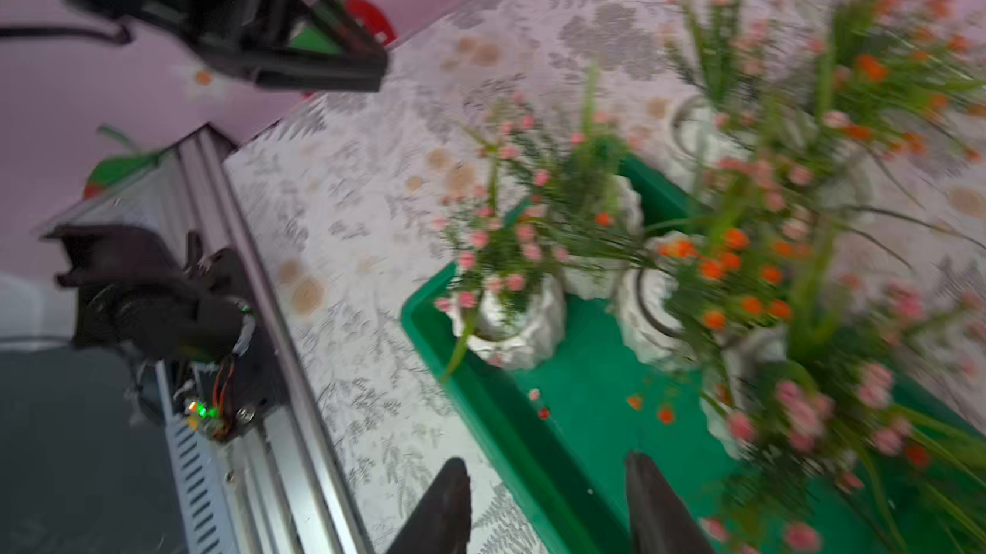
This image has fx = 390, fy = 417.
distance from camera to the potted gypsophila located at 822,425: 0.221 meters
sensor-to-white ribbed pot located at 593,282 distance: 0.343 meters
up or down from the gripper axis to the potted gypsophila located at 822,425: down
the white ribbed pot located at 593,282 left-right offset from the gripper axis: right by 0.039 meters
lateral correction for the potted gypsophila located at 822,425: right by 0.155 meters
